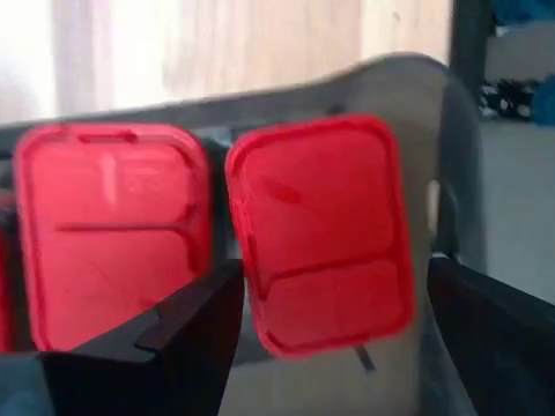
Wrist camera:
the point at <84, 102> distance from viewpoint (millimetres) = 174
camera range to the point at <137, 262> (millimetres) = 99
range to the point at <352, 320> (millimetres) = 106
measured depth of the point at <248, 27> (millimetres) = 174
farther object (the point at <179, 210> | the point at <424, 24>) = point at <424, 24>
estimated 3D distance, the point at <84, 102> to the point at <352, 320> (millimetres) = 151
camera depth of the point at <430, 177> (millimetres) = 190
